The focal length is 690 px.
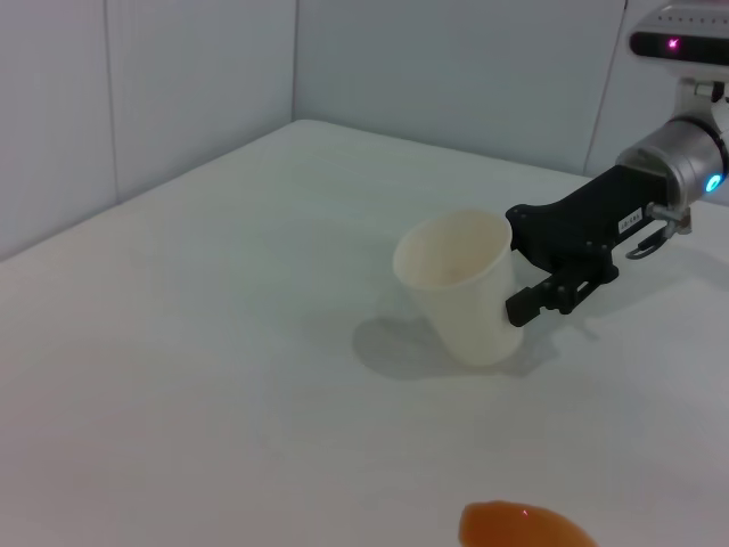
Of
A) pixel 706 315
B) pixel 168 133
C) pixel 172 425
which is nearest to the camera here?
pixel 172 425

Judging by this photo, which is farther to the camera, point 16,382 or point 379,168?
point 379,168

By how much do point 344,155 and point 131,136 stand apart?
28.4 centimetres

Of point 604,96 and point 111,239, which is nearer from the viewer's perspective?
point 111,239

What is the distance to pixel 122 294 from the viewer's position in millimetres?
517

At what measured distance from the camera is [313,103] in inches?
37.88

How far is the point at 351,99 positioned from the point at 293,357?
1.821 ft

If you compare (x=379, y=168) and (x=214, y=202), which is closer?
(x=214, y=202)

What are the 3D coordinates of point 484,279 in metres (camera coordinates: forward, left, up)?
(0.439, -0.081, -0.002)

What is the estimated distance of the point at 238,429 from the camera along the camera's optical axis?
40.2 cm

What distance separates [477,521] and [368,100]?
26.67 inches

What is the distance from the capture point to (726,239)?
75.8 cm

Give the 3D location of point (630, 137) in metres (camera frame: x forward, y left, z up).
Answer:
(0.823, -0.321, 0.164)

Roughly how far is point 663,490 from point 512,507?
0.094 m

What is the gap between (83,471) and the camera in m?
0.361

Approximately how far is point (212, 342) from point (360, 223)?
0.252 meters

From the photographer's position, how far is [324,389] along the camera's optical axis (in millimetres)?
443

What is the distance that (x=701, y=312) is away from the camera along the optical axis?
59.6 cm

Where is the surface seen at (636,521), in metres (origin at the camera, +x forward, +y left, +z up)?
(0.372, -0.148, -0.130)

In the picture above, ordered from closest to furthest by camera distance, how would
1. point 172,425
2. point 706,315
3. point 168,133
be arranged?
point 172,425, point 706,315, point 168,133

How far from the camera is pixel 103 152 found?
637 millimetres

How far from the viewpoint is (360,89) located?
929 millimetres

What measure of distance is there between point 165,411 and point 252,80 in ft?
1.793
